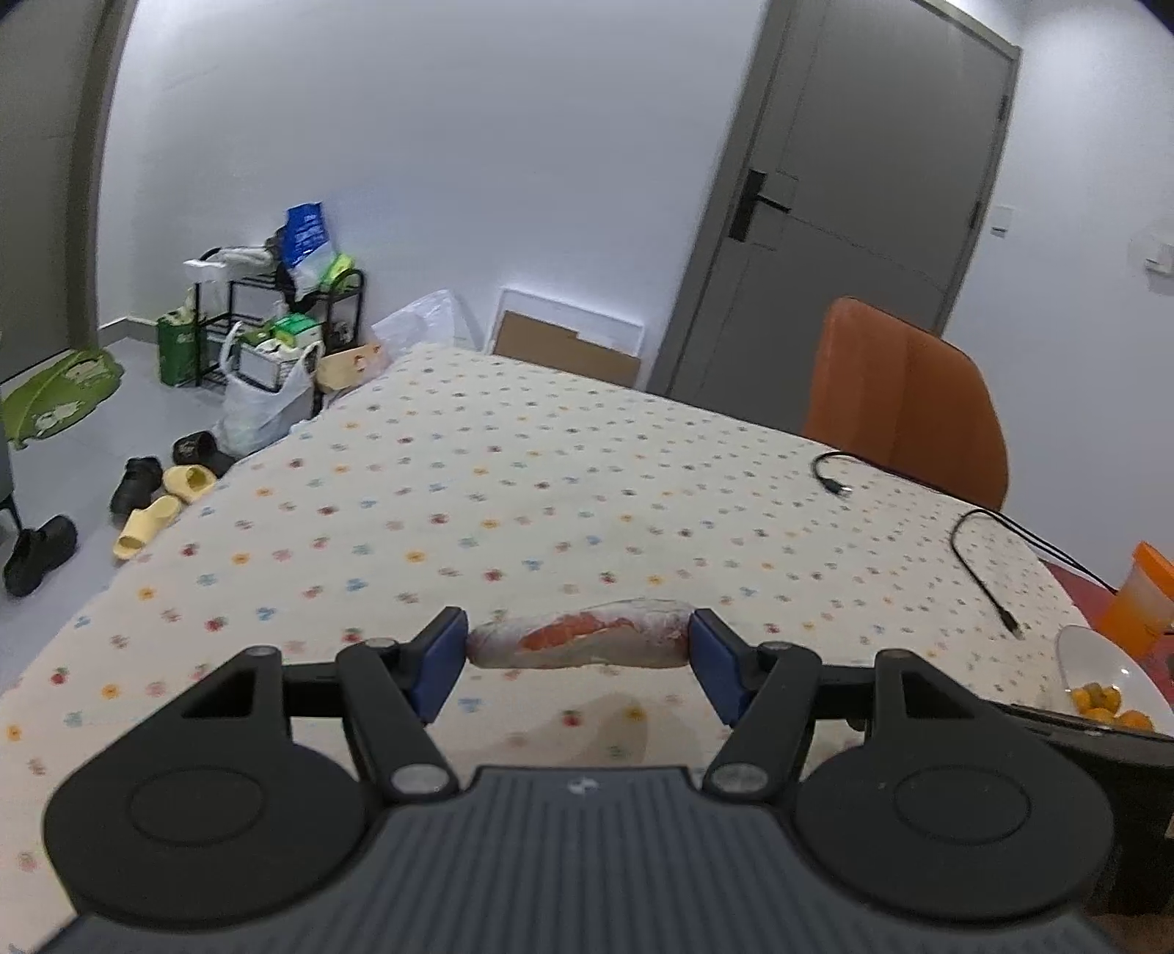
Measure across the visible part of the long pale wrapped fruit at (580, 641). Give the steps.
Real size ≈ 1.5 cm
Endpoints: (580, 611), (581, 667)
Size in the image = √((581 - 580)² + (667 - 611)²) = 56 px
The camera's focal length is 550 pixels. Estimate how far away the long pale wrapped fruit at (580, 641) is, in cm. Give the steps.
Distance from the camera = focal length · real size / size in the image = 550 · 1.5 / 56 = 14.7 cm
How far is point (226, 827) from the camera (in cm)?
4.3
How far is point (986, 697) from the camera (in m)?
0.245
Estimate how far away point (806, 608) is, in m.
0.283
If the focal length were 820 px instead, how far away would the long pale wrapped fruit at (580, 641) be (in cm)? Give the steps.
Distance from the camera = focal length · real size / size in the image = 820 · 1.5 / 56 = 22.0 cm
